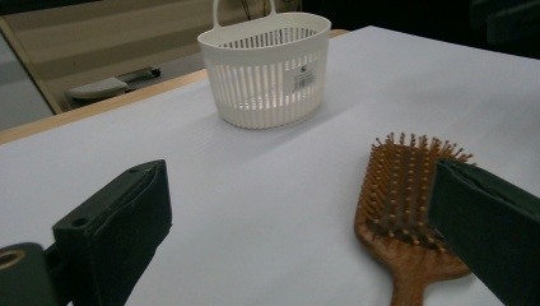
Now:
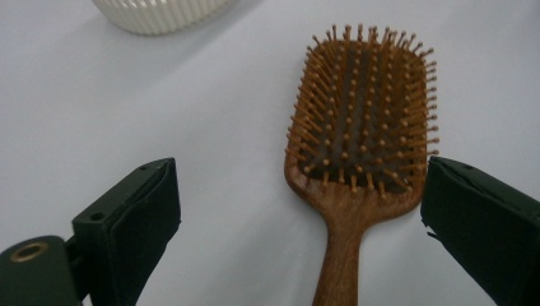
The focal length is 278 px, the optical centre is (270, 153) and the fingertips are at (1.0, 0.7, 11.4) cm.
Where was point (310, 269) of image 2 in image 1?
out of view
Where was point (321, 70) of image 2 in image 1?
[384, 162]
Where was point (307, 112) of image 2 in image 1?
[373, 184]
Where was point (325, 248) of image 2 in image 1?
[391, 293]
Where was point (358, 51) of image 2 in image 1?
[412, 152]
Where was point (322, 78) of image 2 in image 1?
[385, 166]
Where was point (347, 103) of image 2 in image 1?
[406, 186]
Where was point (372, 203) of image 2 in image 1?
[432, 260]
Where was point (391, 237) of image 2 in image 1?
[454, 299]
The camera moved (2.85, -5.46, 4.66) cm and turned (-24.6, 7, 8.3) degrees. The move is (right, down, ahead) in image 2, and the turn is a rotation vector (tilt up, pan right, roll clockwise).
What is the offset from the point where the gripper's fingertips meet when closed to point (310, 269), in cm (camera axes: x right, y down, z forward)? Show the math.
In image 1: out of view, so can't triangulate
Estimated depth ≈ 15.3 cm
Right of the camera = (x − centre x) × depth ÷ focal length = (310 − 270) × 15.3 ÷ 278 = 2.2 cm
Down from the camera = (y − centre y) × depth ÷ focal length = (269 − 153) × 15.3 ÷ 278 = 6.4 cm
From the fingertips = (right, down, depth) − fingertips = (2.2, 6.4, 15.3) − (1.0, 0.7, 11.4) = (1.2, 5.7, 3.9) cm
Would closing now pinch that exact spot? no
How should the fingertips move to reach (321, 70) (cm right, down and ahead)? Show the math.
In image 1: (384, 162)
Lens distortion: small
Corrected for the turn = (384, 162) rotated by (24.6, -7, -8.3) degrees = (345, 23)
Parallax in y = 23 − 70 = -47 px
Pixels from centre = 23 − 153 = -130 px
Depth = (focal length × move down − pixels from centre × move ahead) ÷ parallax = (278 × (-5.46) − (-130) × 4.66) ÷ (-47) = (-1517.88 − (-605.8)) ÷ (-47) = -912.08 ÷ (-47) = 19.4 cm
Right of the camera = (x − centre x) × depth ÷ focal length = (321 − 270) × 19.4 ÷ 278 = 3.6 cm
Down from the camera = (y − centre y) × depth ÷ focal length = (70 − 153) × 19.4 ÷ 278 = -5.8 cm
From the fingertips = (right, down, depth) − fingertips = (3.6, -5.8, 19.4) − (1.0, 0.7, 11.4) = (2.6, -6.5, 8.0) cm
Would closing now pinch that exact spot? no
